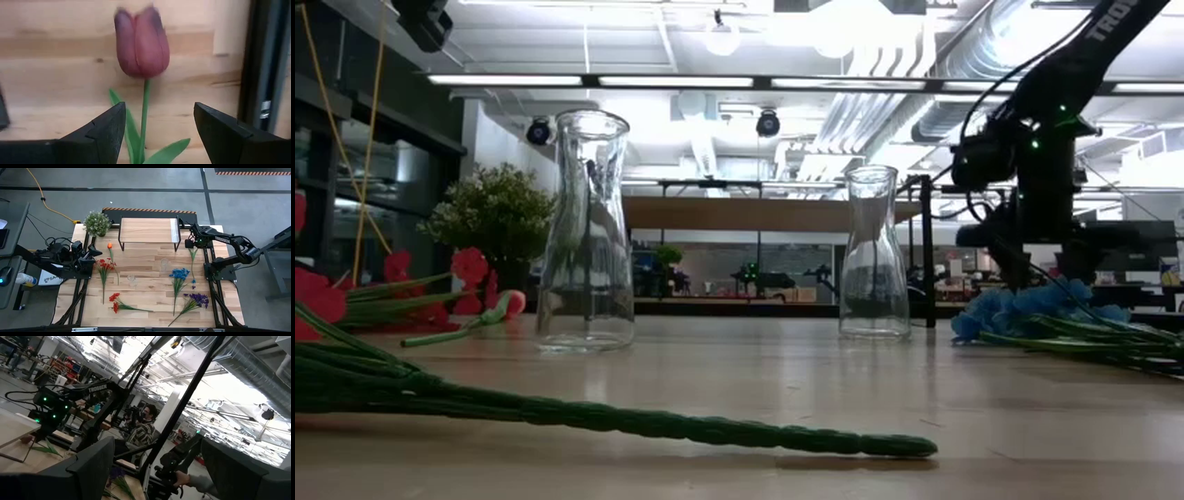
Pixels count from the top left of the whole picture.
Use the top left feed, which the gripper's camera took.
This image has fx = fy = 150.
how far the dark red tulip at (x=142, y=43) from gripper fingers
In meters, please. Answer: 0.049
